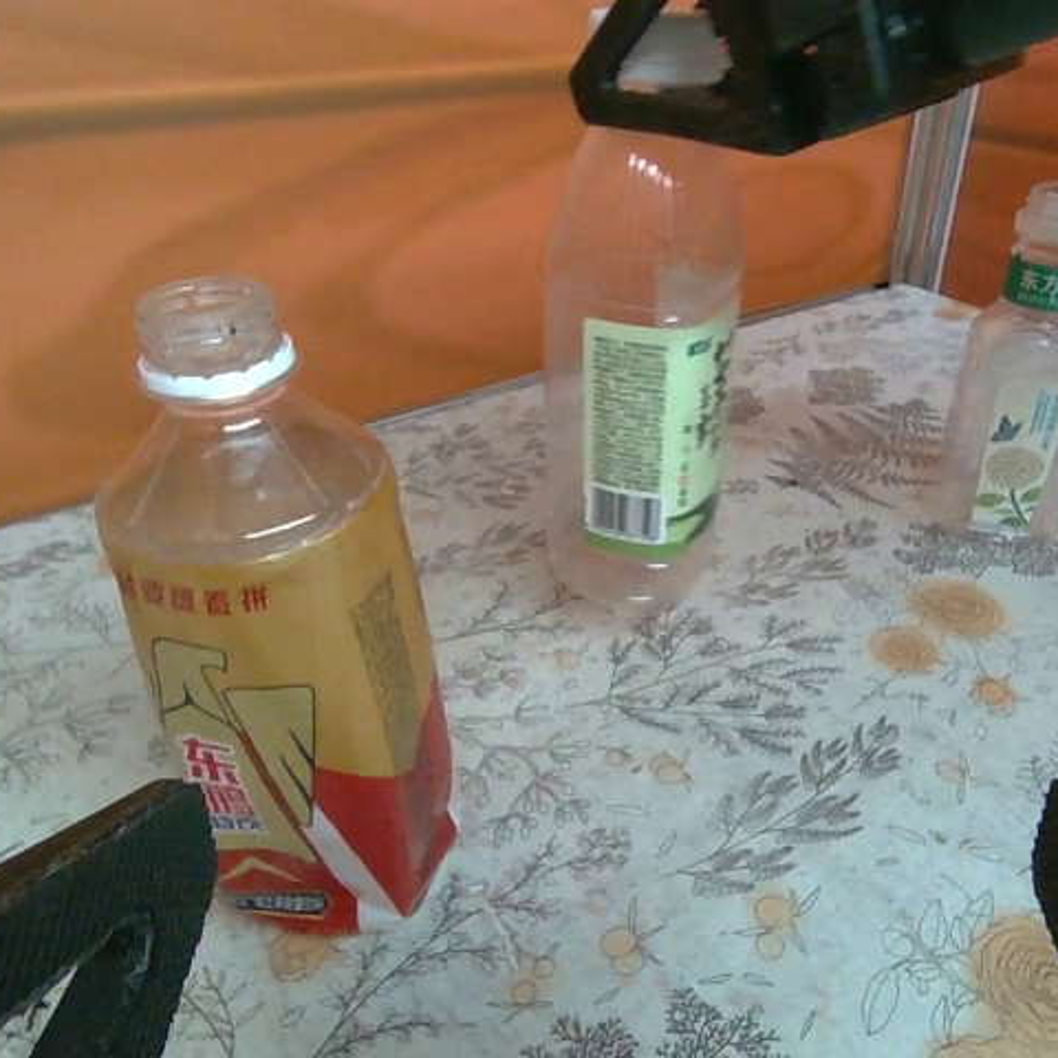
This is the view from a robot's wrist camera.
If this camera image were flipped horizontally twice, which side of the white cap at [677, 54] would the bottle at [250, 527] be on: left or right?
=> Left.
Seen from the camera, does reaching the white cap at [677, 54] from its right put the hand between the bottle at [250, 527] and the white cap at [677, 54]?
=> No.
